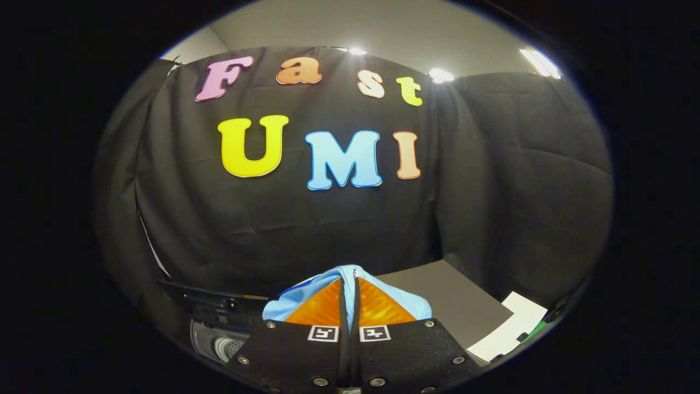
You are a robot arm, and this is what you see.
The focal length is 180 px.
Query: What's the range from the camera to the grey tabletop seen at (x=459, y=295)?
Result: roughly 11.7 in
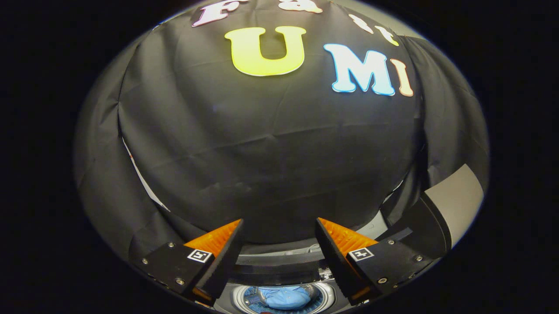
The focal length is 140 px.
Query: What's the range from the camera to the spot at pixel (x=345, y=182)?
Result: roughly 28.4 in
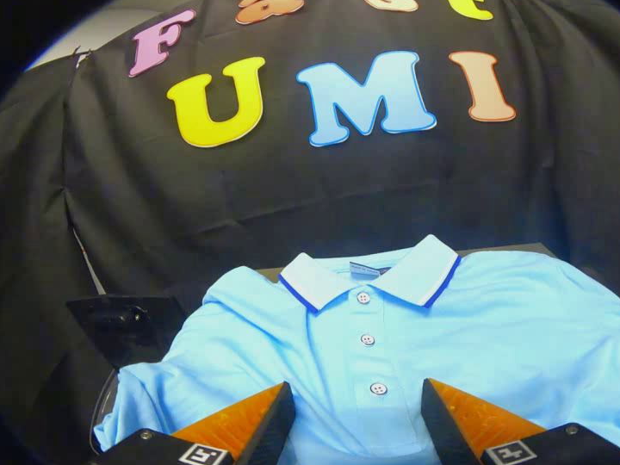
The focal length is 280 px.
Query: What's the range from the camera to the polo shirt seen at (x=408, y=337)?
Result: roughly 6.9 in
